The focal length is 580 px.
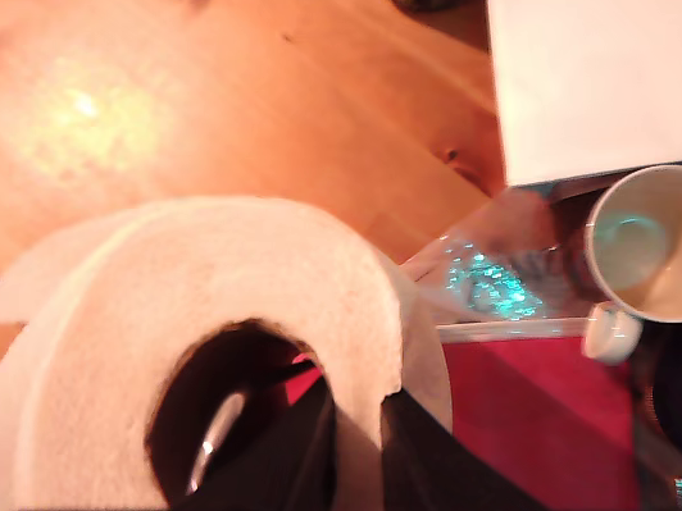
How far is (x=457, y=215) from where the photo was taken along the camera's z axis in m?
0.40

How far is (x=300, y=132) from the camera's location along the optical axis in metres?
0.41

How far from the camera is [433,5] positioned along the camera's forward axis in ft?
1.30

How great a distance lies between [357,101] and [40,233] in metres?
0.25

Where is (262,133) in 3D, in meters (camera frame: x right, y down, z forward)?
(-0.056, -0.087, 0.417)

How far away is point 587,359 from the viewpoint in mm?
374

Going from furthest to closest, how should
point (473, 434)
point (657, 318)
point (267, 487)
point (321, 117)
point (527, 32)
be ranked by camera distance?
point (321, 117) > point (473, 434) > point (527, 32) > point (657, 318) > point (267, 487)

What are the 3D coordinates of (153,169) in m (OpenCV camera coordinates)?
(-0.135, -0.062, 0.421)

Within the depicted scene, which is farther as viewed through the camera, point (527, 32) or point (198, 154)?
point (198, 154)

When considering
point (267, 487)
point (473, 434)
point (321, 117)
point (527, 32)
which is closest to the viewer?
point (267, 487)

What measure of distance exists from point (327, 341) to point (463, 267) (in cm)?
29.0

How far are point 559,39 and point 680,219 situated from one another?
0.13 metres

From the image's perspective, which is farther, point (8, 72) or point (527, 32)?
point (8, 72)

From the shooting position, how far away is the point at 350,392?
0.11 meters

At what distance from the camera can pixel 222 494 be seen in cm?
8.1

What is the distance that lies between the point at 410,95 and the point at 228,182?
0.14 metres

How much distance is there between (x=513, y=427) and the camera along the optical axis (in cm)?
37.4

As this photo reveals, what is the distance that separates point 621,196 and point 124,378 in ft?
0.98

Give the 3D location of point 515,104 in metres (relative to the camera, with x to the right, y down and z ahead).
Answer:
(0.101, -0.087, 0.339)

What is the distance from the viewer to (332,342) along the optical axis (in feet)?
0.37

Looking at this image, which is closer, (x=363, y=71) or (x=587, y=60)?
(x=587, y=60)

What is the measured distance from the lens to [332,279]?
0.11 m

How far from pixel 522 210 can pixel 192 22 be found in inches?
10.74
